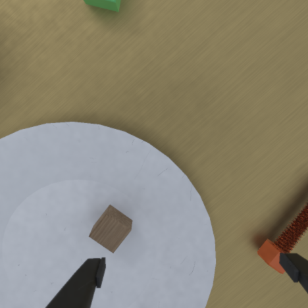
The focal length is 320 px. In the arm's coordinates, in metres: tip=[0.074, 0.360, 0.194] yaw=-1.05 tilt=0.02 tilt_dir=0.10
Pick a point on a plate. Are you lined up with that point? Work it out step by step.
Plate: pixel (54, 211)
Spot straight below the gripper: (172, 186)
Gap right in the image ≈ -0.095 m
Gap up in the image ≈ -0.023 m
Image right, in the arm's axes = (cos(yaw), sin(yaw)) = (cos(-1.05), sin(-1.05)) = (0.498, -0.867)
Image up, in the arm's axes = (-sin(yaw), cos(yaw)) = (0.867, 0.498)
Move = gap right × image right + gap up × image up = -0.095 × (0.498, -0.867) + (-0.023) × (0.867, 0.498) = (-0.067, 0.071) m
New position = tip + move = (0.074, 0.360) + (-0.067, 0.071) = (0.007, 0.431) m
Length of the move = √((-0.067)² + 0.071²) = 0.098 m
Lined up (within 0.02 m)? 0.098 ≥ 0.02, so no
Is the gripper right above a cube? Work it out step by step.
Cube: pixel (111, 228)
Spot straight below the gripper: (172, 186)
Gap right in the image ≈ -0.046 m
Gap up in the image ≈ -0.029 m
Image right, in the arm's axes = (cos(yaw), sin(yaw)) = (cos(-1.05), sin(-1.05)) = (0.498, -0.867)
Image up, in the arm's axes = (-sin(yaw), cos(yaw)) = (0.867, 0.498)
Move = gap right × image right + gap up × image up = -0.046 × (0.498, -0.867) + (-0.029) × (0.867, 0.498) = (-0.048, 0.025) m
New position = tip + move = (0.074, 0.360) + (-0.048, 0.025) = (0.026, 0.385) m
Length of the move = √((-0.048)² + 0.025²) = 0.054 m
Lined up (within 0.02 m)? 0.054 ≥ 0.02, so no
